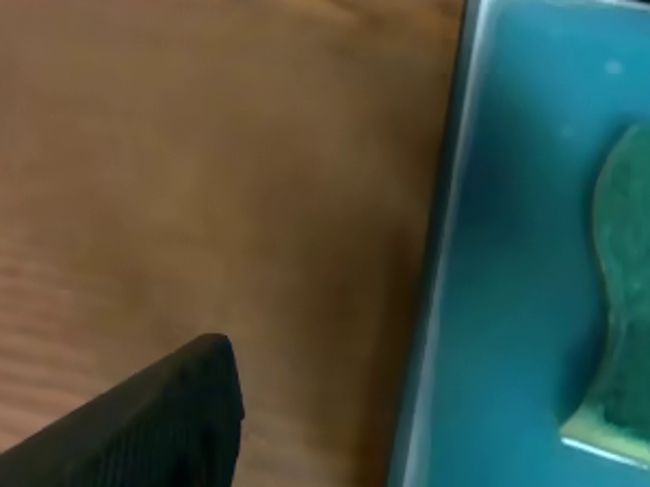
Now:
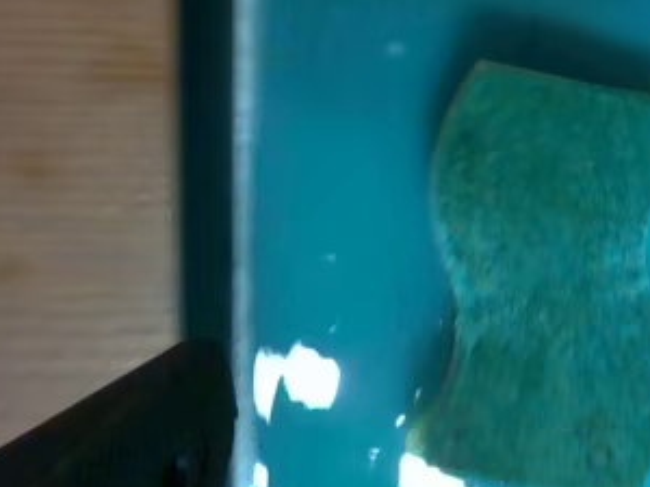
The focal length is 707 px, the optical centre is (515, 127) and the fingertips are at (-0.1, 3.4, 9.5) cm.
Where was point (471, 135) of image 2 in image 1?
[628, 165]
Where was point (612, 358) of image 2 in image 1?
out of view
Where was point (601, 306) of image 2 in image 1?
out of view
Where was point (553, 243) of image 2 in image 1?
out of view
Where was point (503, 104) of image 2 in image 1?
out of view
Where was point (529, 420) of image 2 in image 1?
out of view
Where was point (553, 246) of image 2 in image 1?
out of view
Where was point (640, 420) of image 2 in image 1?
out of view
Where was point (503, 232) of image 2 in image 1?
out of view
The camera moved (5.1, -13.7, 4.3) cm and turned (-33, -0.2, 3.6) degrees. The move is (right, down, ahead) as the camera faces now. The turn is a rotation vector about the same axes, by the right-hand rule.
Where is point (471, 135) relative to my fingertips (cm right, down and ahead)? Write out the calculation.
In image 1: (628, 165)
Lens distortion: small
Without the rotation = (628, 165) rotated by (33, 0.2, -3.6) degrees = (636, -289)
Shift in y = -289 - 135 = -424 px
Pixels from centre = -289 - 127 = -416 px
Depth = (focal length × move down - pixels from centre × move ahead) / shift = (707 × (-13.7) - (-416) × 4.3) / (-424) = (-9685.9 - (-1788.8)) / (-424) = -7897.1 / (-424) = 18.6 cm
Right of the camera = (x - centre x) × depth / focal length = (471 - 515) × 18.6 / 707 = -1.2 cm
Down from the camera = (y - centre y) × depth / focal length = (135 - 127) × 18.6 / 707 = 0.2 cm
Offset = (right, down, depth) - fingertips = (-1.2, 0.2, 18.6) - (-0.1, 3.4, 9.5) = (-1.1, -3.2, 9.1) cm
Would closing now pinch that exact spot? no
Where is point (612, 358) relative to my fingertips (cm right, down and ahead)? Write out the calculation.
In image 1: out of view, so can't triangulate
Depth by eye ≈ 19.8 cm
Right of the camera = (x - centre x) × depth / focal length = (612 - 515) × 19.8 / 707 = 2.7 cm
Down from the camera = (y - centre y) × depth / focal length = (358 - 127) × 19.8 / 707 = 6.5 cm
Offset = (right, down, depth) - fingertips = (2.7, 6.5, 19.8) - (-0.1, 3.4, 9.5) = (2.8, 3.1, 10.3) cm
Would closing now pinch that exact spot? no
